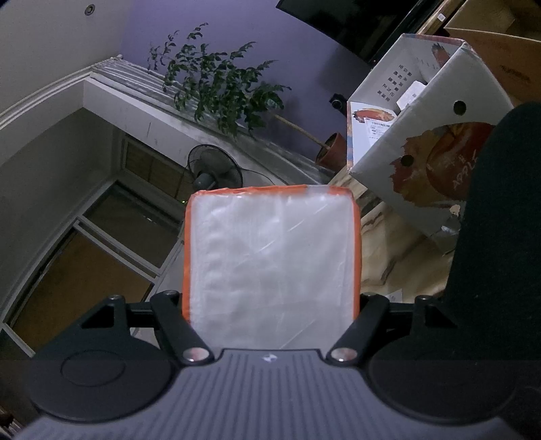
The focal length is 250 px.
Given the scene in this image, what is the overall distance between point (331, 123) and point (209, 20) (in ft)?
4.085

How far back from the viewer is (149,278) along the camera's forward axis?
2.695 metres

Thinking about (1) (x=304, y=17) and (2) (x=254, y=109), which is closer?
(1) (x=304, y=17)

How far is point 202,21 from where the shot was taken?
1409mm

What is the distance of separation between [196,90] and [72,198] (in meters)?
2.377

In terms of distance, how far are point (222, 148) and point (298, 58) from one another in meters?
0.853

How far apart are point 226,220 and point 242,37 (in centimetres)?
191.3

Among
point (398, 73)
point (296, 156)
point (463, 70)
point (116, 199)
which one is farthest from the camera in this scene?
point (116, 199)

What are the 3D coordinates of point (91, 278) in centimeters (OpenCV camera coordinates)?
(-215.4, 66.7, 238.8)

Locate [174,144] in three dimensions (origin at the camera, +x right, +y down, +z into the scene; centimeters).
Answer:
(-75.0, -59.7, 177.8)

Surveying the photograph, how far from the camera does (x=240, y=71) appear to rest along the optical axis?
4.781ft

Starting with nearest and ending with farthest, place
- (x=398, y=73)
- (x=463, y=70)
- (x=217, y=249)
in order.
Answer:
(x=217, y=249), (x=463, y=70), (x=398, y=73)

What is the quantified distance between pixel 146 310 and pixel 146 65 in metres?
2.435

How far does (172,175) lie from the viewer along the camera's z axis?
2972 millimetres

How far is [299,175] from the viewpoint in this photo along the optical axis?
70.42 inches

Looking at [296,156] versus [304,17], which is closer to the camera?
[304,17]

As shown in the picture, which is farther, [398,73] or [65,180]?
[65,180]

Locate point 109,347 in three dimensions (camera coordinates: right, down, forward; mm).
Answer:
(-43, 33, 50)

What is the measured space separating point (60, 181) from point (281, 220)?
3.295 m

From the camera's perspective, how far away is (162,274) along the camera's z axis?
274.8cm

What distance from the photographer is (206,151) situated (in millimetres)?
1654

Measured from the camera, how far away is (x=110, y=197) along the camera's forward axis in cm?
298.3

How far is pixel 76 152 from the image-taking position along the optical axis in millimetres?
2235
